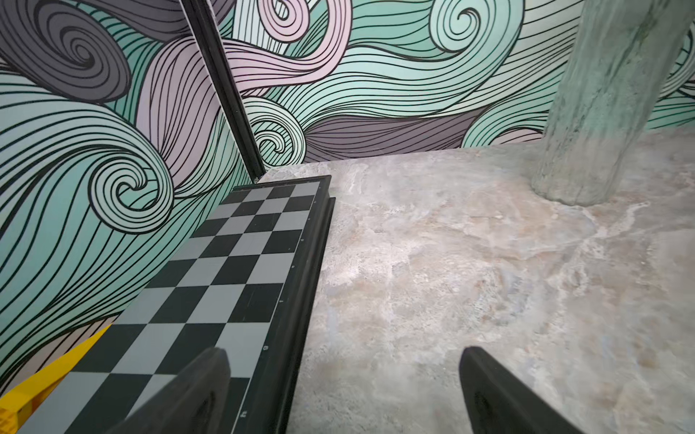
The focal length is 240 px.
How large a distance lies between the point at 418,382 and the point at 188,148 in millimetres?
430

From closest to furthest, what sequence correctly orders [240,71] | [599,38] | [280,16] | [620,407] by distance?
1. [620,407]
2. [599,38]
3. [280,16]
4. [240,71]

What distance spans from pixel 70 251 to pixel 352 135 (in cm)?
44.8

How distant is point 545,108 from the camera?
1.433 feet

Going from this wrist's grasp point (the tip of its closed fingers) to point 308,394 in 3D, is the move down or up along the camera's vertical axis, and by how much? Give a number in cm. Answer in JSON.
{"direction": "down", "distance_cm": 6.4}

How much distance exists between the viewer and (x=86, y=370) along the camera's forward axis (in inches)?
6.97

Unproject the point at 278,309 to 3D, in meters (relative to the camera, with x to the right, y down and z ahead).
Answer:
(-0.052, 0.066, 0.196)

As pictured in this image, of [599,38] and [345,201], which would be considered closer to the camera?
[599,38]

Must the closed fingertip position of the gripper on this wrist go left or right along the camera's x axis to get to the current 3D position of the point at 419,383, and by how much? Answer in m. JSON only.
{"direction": "right", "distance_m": 0.052}

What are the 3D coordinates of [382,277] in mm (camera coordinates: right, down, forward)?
(39, 53, 243)

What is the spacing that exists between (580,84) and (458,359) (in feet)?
0.89

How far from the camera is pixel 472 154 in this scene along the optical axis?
419mm

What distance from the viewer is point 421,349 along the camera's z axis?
0.18 meters

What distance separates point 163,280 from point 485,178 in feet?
1.36

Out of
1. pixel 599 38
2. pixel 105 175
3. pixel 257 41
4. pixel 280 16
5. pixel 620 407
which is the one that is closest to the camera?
pixel 620 407

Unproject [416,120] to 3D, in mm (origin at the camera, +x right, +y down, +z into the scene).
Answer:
(145, -185, 479)

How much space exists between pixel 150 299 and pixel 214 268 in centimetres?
5.8

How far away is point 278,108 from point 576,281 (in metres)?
0.53

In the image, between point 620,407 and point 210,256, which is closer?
point 620,407

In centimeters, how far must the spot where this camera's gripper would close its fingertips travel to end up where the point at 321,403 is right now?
9.8

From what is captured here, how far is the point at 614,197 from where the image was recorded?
0.28 metres

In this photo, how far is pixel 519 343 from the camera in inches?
6.91

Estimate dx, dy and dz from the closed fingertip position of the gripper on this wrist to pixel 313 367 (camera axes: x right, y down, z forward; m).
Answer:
(-0.023, 0.054, 0.090)

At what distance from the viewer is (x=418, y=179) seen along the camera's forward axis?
380 mm

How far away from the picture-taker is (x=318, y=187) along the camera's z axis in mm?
350

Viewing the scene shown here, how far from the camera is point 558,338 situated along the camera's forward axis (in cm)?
17.3

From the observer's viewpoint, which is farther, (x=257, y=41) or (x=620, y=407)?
(x=257, y=41)
